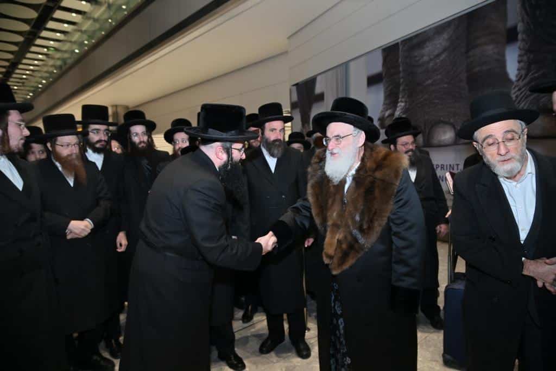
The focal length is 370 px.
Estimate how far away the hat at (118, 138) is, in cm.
340.0
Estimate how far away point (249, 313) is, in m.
3.484
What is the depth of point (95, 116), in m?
2.855
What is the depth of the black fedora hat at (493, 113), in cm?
164.0
